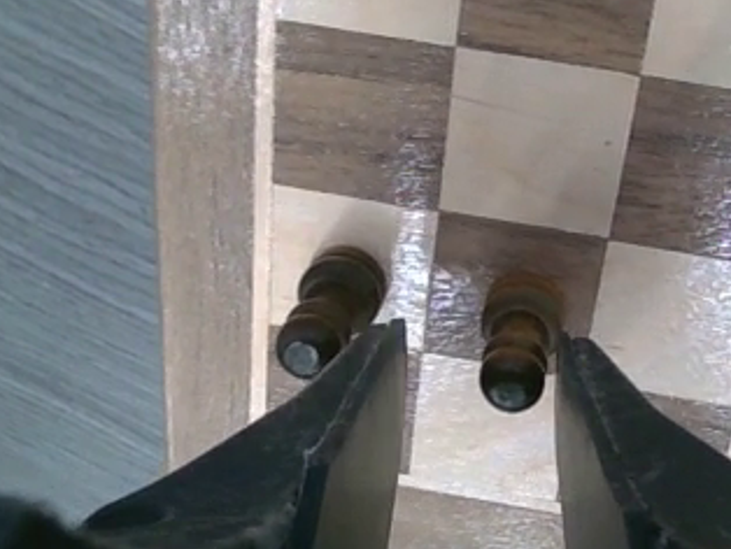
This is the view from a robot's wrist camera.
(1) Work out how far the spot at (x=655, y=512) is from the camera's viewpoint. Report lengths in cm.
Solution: Around 7.2 centimeters.
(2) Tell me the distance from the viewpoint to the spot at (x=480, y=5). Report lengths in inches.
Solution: Somewhere near 5.7 inches.
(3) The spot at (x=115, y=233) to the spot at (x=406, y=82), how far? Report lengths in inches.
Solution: Estimated: 3.5 inches.
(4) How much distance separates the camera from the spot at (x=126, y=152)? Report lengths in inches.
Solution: It's 7.9 inches away.
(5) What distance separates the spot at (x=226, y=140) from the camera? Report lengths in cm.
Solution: Roughly 16.6 centimeters.
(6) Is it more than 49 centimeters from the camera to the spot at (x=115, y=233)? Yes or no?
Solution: no
